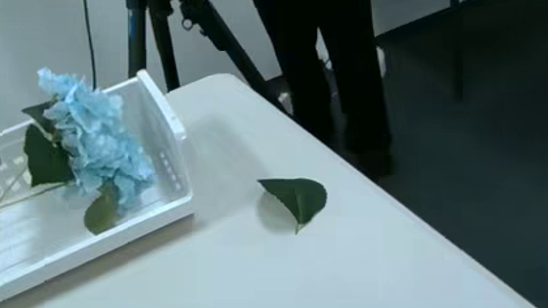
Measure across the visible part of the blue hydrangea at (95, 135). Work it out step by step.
Physical size ≈ 19.4 cm
Edges: (67, 75), (129, 206)
Apparent size = √((129 - 67)² + (206 - 75)²) = 145 px
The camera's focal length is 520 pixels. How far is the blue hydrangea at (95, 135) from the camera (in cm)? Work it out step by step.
Depth = focal length · physical size / apparent size = 520 · 19.4 / 145 = 69.6 cm
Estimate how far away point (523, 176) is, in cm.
161.6
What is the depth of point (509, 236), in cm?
143.6
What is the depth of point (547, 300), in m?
1.249
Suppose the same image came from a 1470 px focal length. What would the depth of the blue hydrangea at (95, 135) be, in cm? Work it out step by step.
Depth = focal length · physical size / apparent size = 1470 · 19.4 / 145 = 196.7 cm
